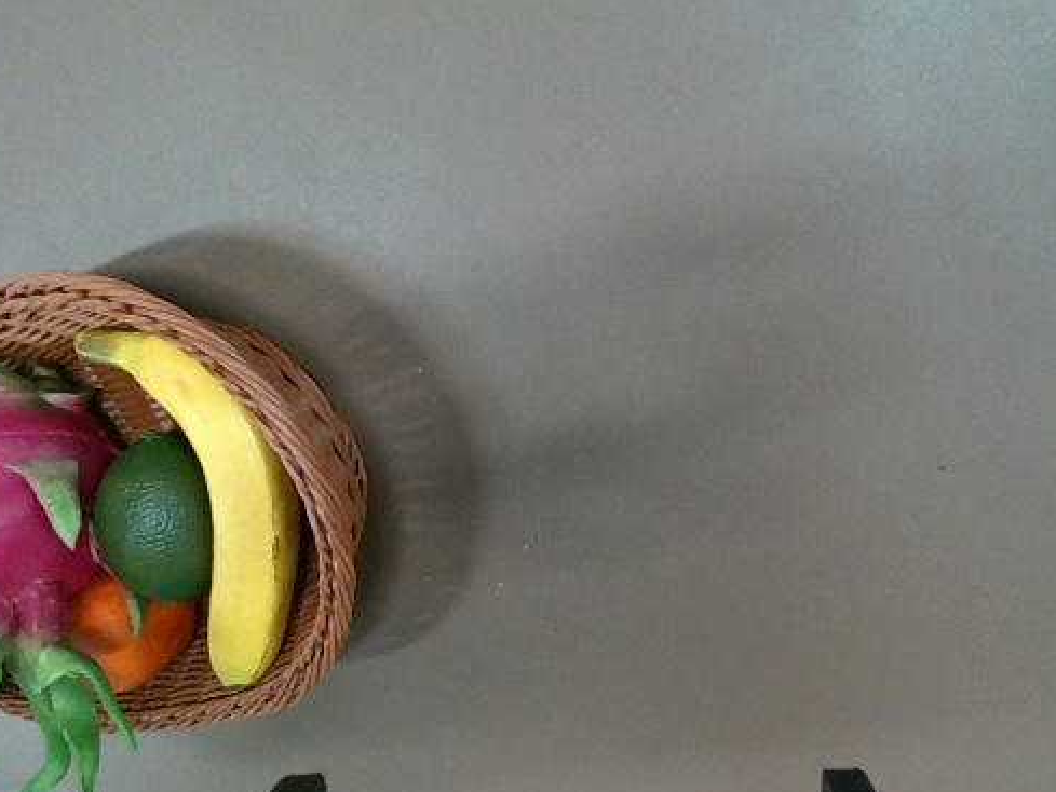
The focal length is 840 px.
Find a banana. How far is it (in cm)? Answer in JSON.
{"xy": [253, 501], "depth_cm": 40.1}
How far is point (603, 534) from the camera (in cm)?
42.5
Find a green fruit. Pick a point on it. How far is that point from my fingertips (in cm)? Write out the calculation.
Where the fingertips would meet: pixel (576, 786), depth ≈ 16.4 cm
Green fruit: pixel (154, 523), depth ≈ 40.2 cm
Ahead = object depth − fingertip depth = 40.2 − 16.4 = 23.8 cm
Right of the fingertips ≈ -22.0 cm
Down from the fingertips ≈ -4.0 cm
Total distance = √(ahead² + right² + down²) = √(23.8² + (-22.0)² + (-4.0)²) = 32.7 cm
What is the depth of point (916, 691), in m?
0.41
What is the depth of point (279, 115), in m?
0.38
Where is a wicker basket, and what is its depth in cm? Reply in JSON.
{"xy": [29, 316], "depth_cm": 38.9}
